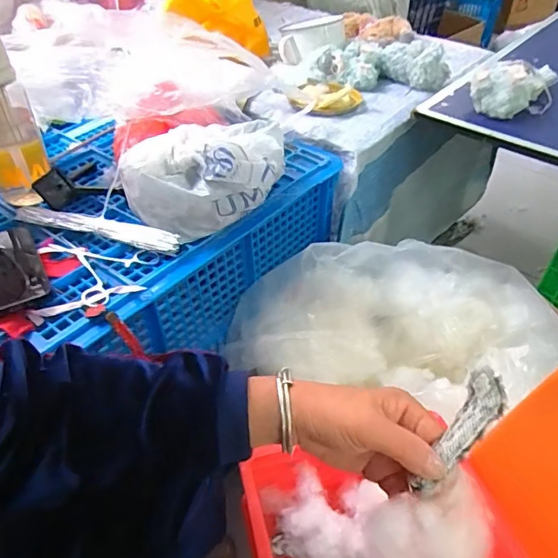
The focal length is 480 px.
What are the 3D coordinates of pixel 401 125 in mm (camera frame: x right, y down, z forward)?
(227, -284, 893)

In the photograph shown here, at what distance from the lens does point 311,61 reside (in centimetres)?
103.5

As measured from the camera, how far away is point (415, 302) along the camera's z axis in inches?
30.77

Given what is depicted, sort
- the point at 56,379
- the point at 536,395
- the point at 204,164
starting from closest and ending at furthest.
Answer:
the point at 56,379
the point at 536,395
the point at 204,164

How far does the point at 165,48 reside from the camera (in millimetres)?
870

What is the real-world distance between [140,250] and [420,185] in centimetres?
74.5

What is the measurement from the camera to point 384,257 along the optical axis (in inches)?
30.09

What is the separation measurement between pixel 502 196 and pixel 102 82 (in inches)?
52.25

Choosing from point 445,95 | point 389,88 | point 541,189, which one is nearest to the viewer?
point 445,95

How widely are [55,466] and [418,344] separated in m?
0.590

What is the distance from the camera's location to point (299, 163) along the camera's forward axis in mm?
783

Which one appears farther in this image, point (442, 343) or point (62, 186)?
point (442, 343)

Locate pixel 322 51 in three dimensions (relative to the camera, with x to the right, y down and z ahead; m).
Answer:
(0.092, -0.482, 1.023)

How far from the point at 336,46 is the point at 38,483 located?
0.951 metres

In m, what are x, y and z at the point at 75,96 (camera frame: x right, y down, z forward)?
(-0.303, -0.271, 0.719)

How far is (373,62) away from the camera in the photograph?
101.4 centimetres

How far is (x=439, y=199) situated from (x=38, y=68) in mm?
956

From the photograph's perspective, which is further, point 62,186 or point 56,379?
point 62,186

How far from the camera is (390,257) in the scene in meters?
0.766

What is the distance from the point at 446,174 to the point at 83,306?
99.8 cm

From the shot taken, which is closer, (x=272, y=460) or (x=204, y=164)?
(x=272, y=460)

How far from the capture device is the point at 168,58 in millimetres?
906

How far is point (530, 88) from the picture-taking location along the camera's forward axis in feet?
2.596
